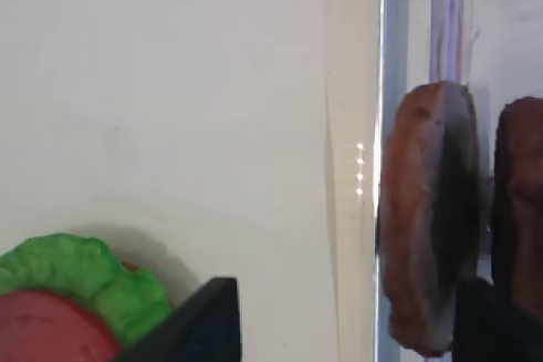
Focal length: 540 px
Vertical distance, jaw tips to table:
4.8 inches.
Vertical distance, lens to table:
9.4 inches.
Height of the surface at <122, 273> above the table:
0.8 inches.
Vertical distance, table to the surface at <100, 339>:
1.1 inches.
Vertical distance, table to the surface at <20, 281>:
0.8 inches.
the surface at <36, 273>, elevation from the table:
0.8 inches.
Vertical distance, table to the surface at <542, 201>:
3.7 inches.
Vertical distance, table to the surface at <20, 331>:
1.1 inches.
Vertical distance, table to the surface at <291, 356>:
0.0 inches.
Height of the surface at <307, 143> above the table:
0.0 inches.
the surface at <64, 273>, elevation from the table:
0.8 inches.
